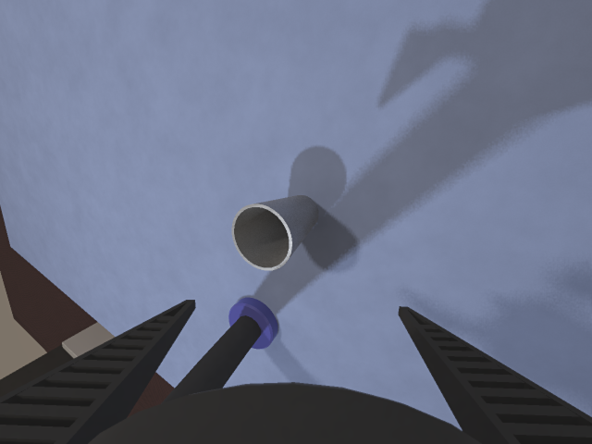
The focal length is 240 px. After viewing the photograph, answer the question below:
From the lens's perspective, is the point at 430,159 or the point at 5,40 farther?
the point at 5,40

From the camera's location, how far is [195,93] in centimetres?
33.5

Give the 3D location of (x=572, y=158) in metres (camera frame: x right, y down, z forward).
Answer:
(0.233, -0.054, 0.199)

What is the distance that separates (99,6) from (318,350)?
0.634 m

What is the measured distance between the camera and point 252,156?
326mm

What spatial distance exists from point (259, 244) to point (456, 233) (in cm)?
21.2

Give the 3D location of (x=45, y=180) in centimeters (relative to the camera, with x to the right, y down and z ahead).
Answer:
(-62.5, -10.3, 58.7)

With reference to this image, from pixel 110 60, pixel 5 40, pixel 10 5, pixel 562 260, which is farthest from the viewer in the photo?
pixel 5 40

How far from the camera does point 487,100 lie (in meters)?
0.210

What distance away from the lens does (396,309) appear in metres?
0.301

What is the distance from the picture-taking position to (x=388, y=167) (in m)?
0.258

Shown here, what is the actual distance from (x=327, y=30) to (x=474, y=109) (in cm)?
16.5

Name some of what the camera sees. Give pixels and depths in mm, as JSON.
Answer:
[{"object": "cup", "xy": [268, 231], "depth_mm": 285}]

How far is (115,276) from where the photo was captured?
0.577 metres

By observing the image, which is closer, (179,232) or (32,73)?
(179,232)

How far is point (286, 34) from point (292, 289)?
328 millimetres

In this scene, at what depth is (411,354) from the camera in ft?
1.016

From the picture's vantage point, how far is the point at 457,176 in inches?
9.25
